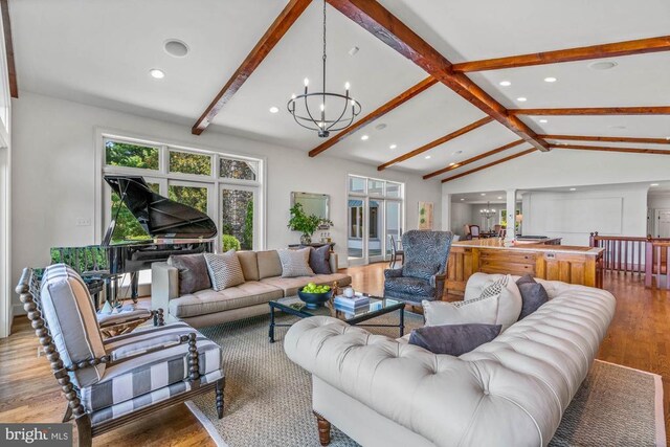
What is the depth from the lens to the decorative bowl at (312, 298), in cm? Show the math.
Edges: (297, 294), (331, 295)
Physical size parallel to the image plane ≈ 33.9 cm
Size in the image = √((331 - 297)² + (295 - 294)²) = 34 px
Focal length ≈ 330 px
Depth = focal length × physical size / size in the image = 330 × 33.9 / 34 = 329.0 cm
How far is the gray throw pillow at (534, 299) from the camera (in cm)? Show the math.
Edges: (526, 274), (526, 316)
Physical size parallel to the image plane ≈ 28.4 cm
Size in the image = 316 - 274 = 42 px
Depth = focal length × physical size / size in the image = 330 × 28.4 / 42 = 223.1 cm
